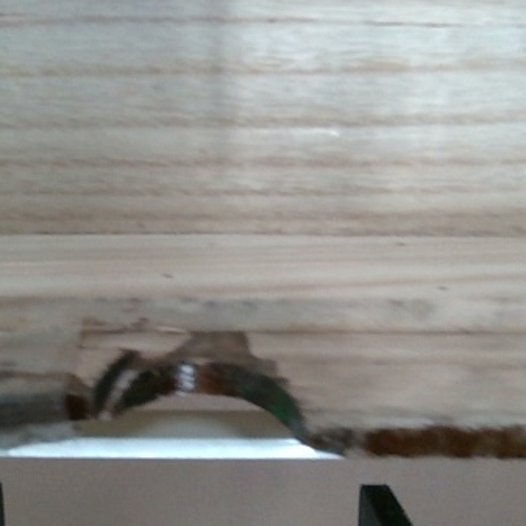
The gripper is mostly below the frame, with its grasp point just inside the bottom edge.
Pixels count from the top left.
Q: In the camera on the hand, the handle at (105, 445) is how much up or down from the gripper center line? Use m.
A: 0.030 m up in the wrist view.
Q: left or right for the handle at (105, 445)
A: Left, no doubt.
Q: What is the two-direction offset between the gripper axis and the drawer at (214, 97)? Use m.
A: Move 0.009 m to the right and 0.112 m up.
